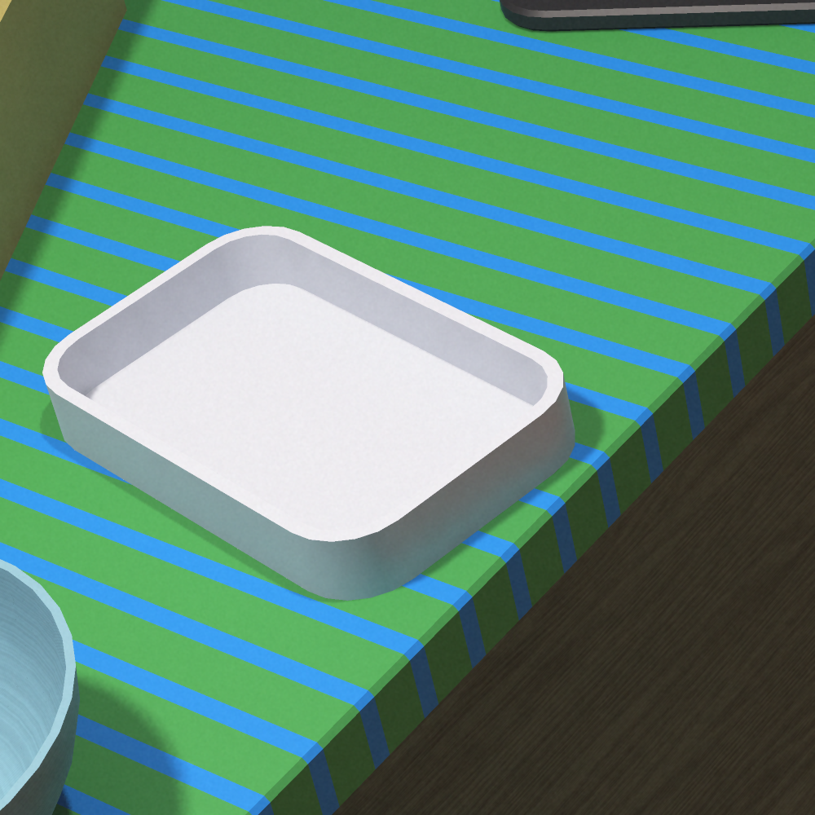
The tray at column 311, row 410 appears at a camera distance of 1134 mm.
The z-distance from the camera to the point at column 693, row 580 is 2004 mm.
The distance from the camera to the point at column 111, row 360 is 1172 mm.
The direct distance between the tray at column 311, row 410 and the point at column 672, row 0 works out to 275 mm.
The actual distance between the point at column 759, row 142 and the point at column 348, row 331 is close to 182 mm.
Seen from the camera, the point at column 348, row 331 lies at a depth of 1169 mm.
